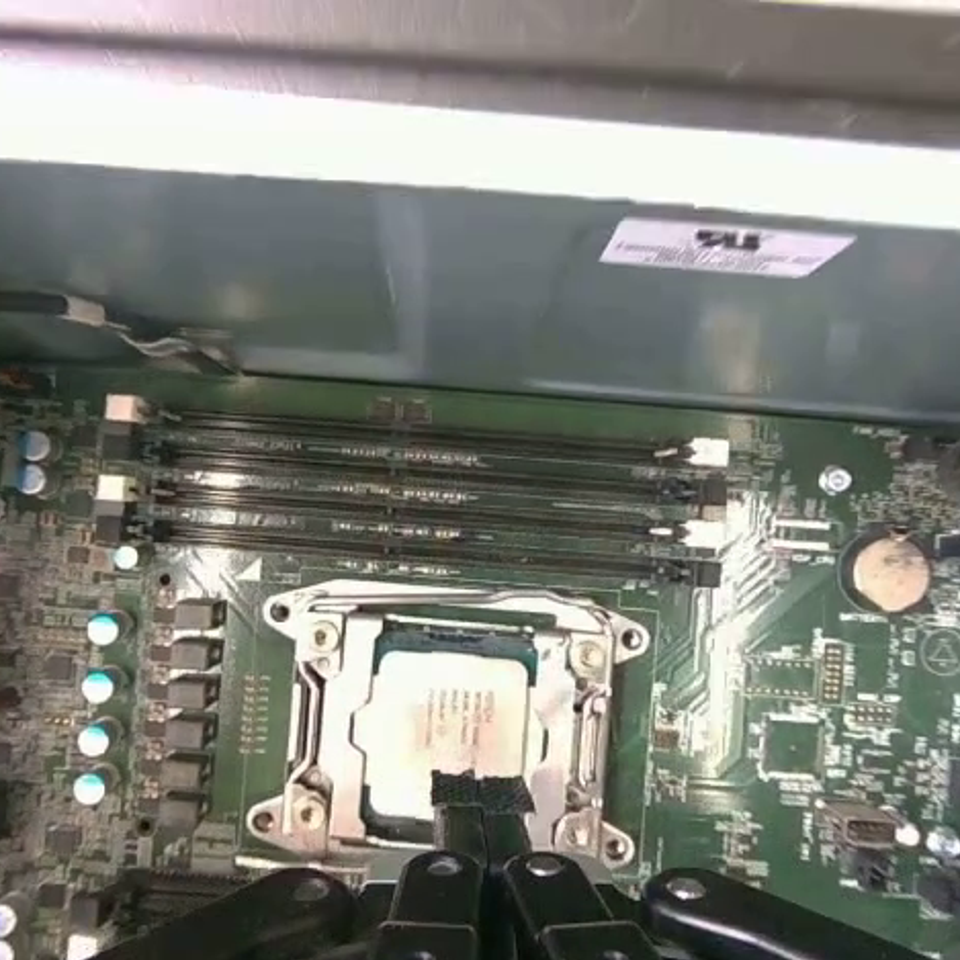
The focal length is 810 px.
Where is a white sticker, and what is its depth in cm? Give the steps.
Position in the image: (744, 250)
Edge pixels: (610, 239), (831, 257)
Size in pixels = sqrt((831 - 610)^2 + (257 - 239)^2) = 222 px
True size: about 3.0 cm
Distance from the camera = focal length * true size / size in pixels = 810 * 3.0 / 222 = 10.9 cm
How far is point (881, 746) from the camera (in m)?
0.219
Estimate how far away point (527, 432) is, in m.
0.219
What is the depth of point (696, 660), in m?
0.220
